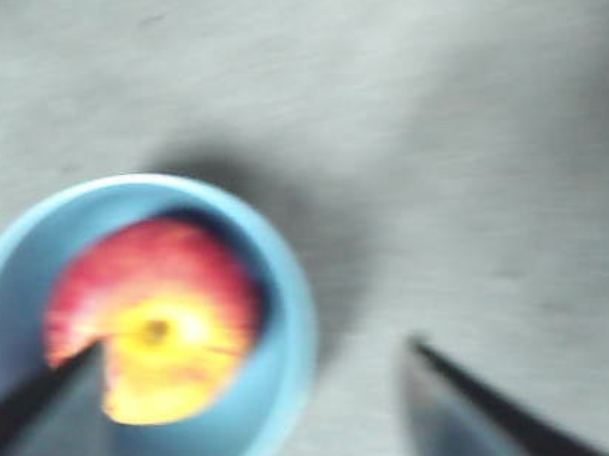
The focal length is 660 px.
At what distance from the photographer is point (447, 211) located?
0.29 m

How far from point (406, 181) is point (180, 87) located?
10.5cm

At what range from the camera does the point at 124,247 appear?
0.723 feet

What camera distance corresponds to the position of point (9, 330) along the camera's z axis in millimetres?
240

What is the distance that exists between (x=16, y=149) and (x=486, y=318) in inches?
8.43

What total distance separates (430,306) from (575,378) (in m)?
0.07

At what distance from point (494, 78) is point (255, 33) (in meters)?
0.10

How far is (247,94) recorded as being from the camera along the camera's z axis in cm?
28.2

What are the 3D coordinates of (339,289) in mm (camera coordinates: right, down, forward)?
(15, 26, 286)

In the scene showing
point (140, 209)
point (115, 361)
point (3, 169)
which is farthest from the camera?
point (3, 169)

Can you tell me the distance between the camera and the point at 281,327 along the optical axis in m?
0.26

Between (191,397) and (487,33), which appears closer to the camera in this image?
(191,397)

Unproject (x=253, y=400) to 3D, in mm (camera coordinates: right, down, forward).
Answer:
(-20, 67, 257)

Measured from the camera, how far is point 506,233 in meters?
0.29

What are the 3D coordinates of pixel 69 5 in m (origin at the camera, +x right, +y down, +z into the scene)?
(-0.101, -0.096, 0.279)

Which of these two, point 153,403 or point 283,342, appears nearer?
point 153,403

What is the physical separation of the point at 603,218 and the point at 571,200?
0.050 ft

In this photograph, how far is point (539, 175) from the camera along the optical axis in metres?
0.29

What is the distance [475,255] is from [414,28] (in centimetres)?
10.0

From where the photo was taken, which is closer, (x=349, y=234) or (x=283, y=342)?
(x=283, y=342)

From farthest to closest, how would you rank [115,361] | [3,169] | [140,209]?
[3,169]
[140,209]
[115,361]

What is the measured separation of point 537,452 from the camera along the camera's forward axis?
0.296 ft

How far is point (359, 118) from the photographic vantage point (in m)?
0.28
